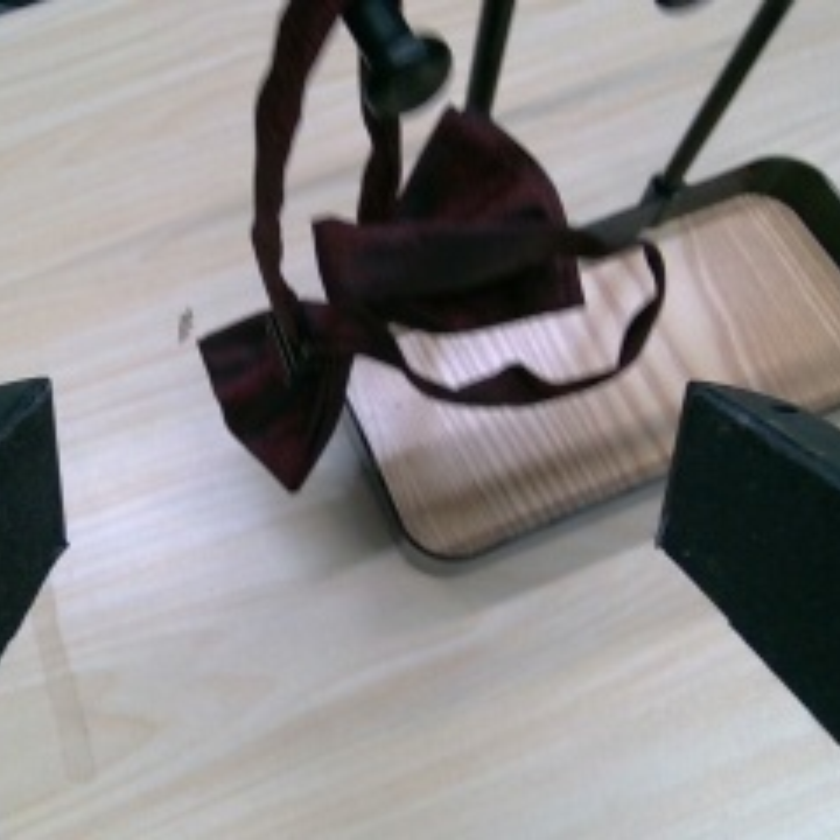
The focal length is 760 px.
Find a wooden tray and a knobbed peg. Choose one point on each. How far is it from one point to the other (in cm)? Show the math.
Wooden tray: at (803, 320), depth ≈ 28.1 cm
Knobbed peg: at (407, 57), depth ≈ 10.8 cm
Difference across the image ≈ 17.0 cm
Depth difference = 28.1 - 10.8 = 17.3 cm
Total distance = √(difference across the image² + depth difference²) = √(17.0² + 17.3²) = 24.3 cm
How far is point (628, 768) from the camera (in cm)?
23.7
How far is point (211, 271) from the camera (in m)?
0.324
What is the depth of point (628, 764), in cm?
23.7
